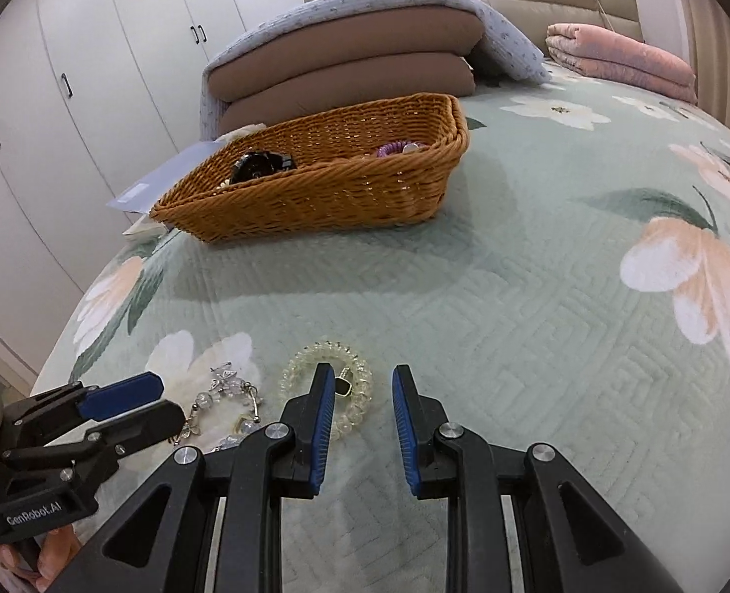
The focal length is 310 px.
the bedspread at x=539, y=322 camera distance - 5.3 inches
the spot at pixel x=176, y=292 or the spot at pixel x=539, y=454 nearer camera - the spot at pixel x=539, y=454
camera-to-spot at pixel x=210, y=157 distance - 11.8 inches
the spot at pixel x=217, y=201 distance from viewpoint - 7.6 inches
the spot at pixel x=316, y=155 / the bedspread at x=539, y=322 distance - 11.4 inches
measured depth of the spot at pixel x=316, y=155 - 12.6 inches
